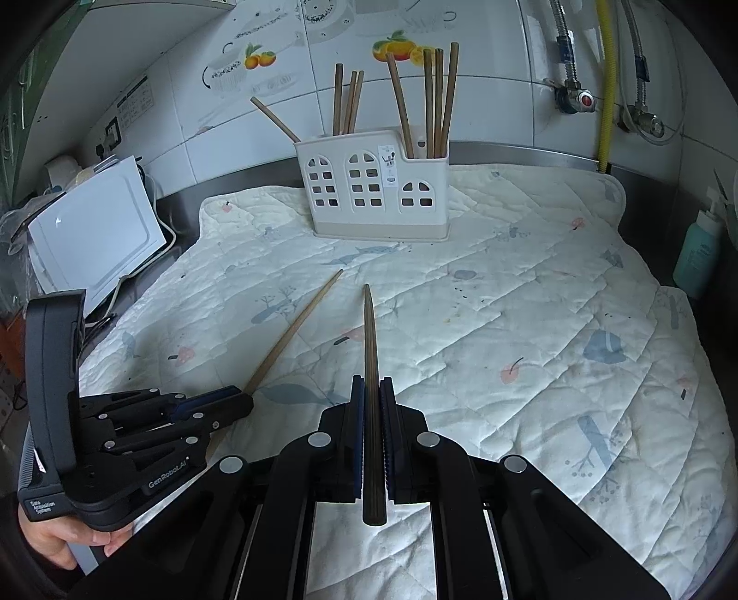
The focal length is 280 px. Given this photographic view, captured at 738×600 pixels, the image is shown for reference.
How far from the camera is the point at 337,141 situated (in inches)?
11.39

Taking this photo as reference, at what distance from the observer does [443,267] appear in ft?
0.96

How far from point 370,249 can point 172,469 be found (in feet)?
1.01

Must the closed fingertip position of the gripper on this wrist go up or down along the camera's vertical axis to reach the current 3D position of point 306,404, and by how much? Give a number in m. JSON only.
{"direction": "down", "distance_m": 0.026}

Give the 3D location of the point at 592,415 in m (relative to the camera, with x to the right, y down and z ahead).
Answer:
(0.150, 0.068, 0.136)

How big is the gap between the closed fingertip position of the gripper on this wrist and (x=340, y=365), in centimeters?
8.4

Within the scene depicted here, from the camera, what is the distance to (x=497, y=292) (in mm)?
249

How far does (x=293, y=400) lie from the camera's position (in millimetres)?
190

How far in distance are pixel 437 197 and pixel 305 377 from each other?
0.807 feet

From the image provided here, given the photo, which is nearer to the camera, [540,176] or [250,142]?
[540,176]

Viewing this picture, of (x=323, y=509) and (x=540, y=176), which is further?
(x=540, y=176)

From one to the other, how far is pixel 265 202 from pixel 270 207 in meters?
0.01

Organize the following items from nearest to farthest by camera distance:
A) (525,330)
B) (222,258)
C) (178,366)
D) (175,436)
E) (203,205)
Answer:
(175,436), (525,330), (178,366), (222,258), (203,205)

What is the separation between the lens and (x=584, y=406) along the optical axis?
5.64 inches

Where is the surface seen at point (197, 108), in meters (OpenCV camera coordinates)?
(-0.344, -0.412, 0.379)

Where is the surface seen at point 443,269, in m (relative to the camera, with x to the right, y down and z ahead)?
(0.078, -0.047, 0.289)

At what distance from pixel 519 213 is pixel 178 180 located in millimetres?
704

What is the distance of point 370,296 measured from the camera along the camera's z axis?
262 mm

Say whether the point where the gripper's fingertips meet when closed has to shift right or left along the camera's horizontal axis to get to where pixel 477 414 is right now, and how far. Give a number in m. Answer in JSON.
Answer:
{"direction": "right", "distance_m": 0.067}

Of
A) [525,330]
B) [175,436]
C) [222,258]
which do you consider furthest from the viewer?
[222,258]

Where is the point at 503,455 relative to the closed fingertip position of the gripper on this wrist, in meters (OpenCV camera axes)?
(0.077, 0.046, 0.008)

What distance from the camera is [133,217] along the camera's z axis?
0.43 metres

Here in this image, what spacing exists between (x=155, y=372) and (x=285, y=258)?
0.718ft

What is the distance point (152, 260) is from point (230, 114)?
36.8 centimetres

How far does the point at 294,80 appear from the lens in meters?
0.33

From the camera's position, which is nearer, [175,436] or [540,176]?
[175,436]

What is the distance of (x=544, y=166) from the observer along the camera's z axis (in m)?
0.31
